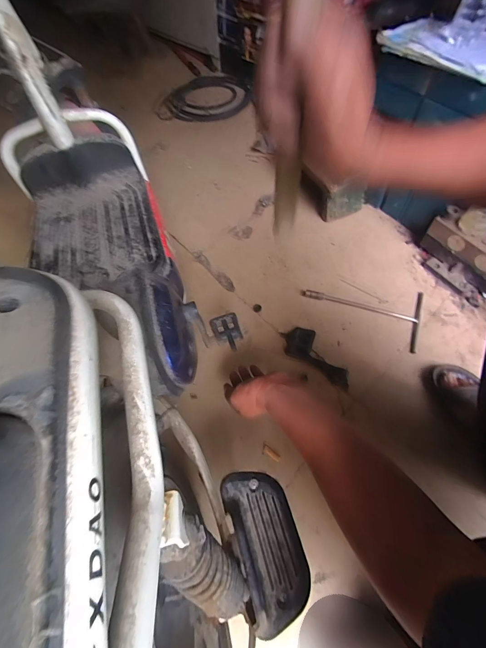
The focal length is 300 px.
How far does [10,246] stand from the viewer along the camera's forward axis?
1014 millimetres

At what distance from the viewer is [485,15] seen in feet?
1.872

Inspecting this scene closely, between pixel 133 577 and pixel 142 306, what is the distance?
0.275 m

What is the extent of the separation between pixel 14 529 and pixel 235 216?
3.148 ft

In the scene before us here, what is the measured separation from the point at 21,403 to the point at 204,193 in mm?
1025

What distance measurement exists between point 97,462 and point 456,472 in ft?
2.341

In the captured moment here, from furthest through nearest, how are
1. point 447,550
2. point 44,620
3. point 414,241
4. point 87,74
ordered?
point 87,74 → point 414,241 → point 447,550 → point 44,620

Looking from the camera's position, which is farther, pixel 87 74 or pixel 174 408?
pixel 87 74

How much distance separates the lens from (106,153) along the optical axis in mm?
605

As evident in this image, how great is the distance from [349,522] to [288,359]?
0.430m

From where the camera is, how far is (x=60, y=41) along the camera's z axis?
1334 millimetres

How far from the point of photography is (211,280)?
0.871 metres

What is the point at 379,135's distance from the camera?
248 mm

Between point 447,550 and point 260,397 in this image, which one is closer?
point 447,550

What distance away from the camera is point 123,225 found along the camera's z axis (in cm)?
57.0

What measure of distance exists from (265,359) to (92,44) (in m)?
1.810

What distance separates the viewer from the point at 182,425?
1.505ft

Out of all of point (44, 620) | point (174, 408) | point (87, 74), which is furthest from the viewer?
point (87, 74)

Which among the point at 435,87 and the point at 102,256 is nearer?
the point at 102,256

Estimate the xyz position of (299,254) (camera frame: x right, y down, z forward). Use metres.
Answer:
(0.169, -0.219, 0.889)

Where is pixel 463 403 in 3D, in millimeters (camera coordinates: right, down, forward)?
(458, 156, 658)

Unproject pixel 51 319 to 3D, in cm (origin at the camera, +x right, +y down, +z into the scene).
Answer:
(-11.9, -0.5, 18.9)

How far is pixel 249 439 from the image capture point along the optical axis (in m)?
0.683
